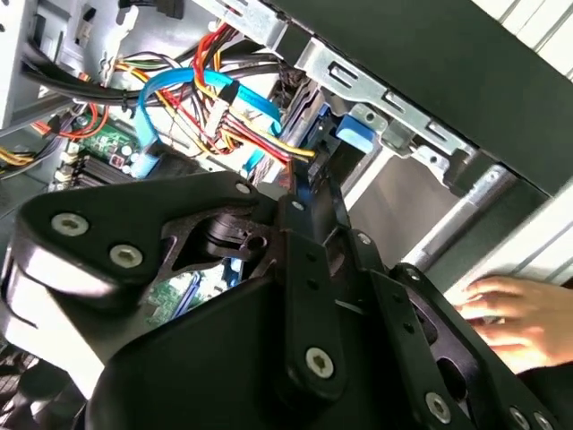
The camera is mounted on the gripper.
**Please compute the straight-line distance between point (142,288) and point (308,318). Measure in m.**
0.033 m

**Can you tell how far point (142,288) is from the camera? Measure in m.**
0.067 m

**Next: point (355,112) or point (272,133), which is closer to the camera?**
point (355,112)

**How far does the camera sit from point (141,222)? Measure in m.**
0.077 m

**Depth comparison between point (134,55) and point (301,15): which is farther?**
point (134,55)

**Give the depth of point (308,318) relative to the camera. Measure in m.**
0.073 m

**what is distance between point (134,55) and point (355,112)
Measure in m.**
0.198 m

